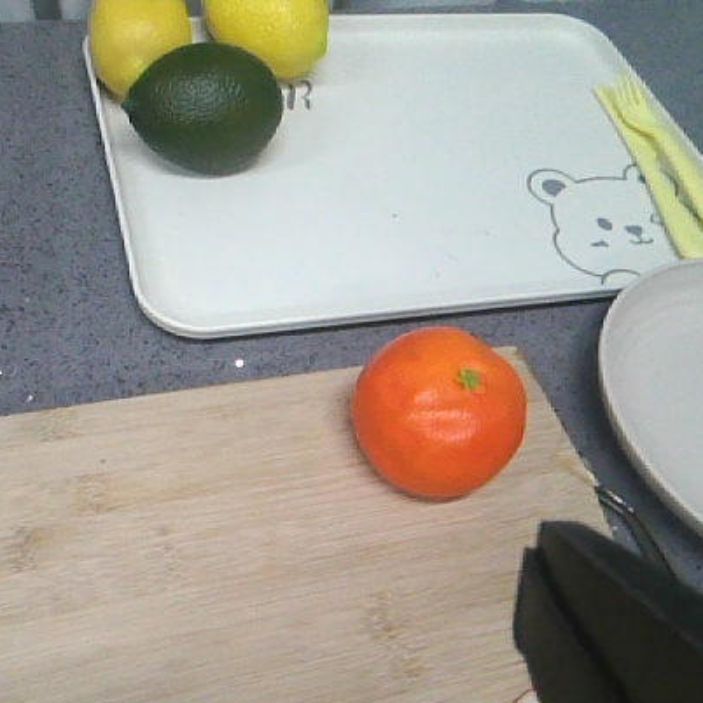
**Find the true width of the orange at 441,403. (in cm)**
6.9

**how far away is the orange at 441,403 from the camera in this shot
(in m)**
0.340

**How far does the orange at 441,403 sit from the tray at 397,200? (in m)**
0.206

